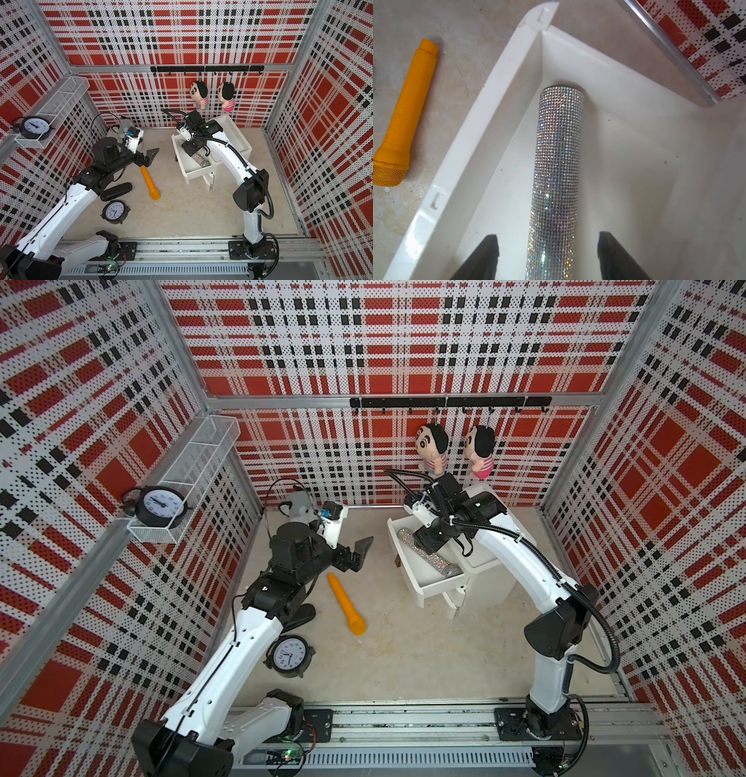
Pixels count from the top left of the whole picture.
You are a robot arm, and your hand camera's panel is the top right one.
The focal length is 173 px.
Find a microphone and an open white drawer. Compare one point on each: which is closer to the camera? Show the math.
Microphone: pixel (555, 173), depth ≈ 14.5 cm
Open white drawer: pixel (485, 119), depth ≈ 11.1 cm
Compare the depths: 11.1 < 14.5
Closer: open white drawer
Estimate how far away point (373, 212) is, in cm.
30.1
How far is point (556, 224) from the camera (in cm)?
14.0
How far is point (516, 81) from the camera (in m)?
0.122
